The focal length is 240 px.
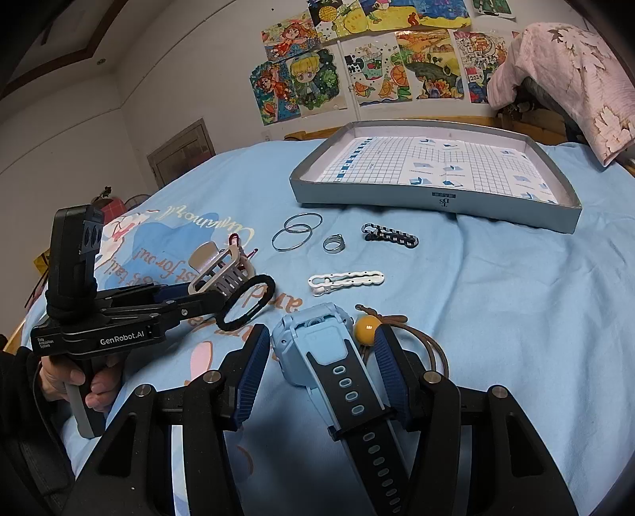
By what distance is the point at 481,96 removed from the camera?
704mm

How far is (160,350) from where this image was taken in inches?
6.00

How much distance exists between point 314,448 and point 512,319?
128 millimetres

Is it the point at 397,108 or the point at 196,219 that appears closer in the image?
the point at 196,219

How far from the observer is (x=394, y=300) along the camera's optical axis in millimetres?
156

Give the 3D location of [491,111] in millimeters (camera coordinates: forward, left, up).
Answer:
(725, -776, 711)

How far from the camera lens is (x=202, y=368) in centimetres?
13.0

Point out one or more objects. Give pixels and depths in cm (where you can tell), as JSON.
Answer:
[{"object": "brown cord", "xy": [367, 329]}, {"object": "black hair tie", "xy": [246, 303]}, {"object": "white hair clip", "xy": [345, 280], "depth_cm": 18.5}, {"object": "grey shallow box", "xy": [432, 198], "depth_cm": 21.3}, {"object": "ring", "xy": [333, 243]}, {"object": "light blue watch", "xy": [313, 345], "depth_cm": 9.2}]

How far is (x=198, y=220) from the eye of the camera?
1.068ft

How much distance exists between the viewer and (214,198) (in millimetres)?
353

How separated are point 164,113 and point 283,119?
113.7 centimetres

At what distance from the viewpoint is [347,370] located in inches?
3.25

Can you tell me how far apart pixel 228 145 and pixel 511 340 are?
5.556 ft

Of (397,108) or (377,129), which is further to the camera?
(397,108)

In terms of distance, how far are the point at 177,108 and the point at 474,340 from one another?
2058 mm

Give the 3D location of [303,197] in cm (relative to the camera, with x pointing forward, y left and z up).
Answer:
(28.8, 1.9, 8.7)

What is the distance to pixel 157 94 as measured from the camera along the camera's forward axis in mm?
1261

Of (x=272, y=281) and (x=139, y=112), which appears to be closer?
(x=272, y=281)
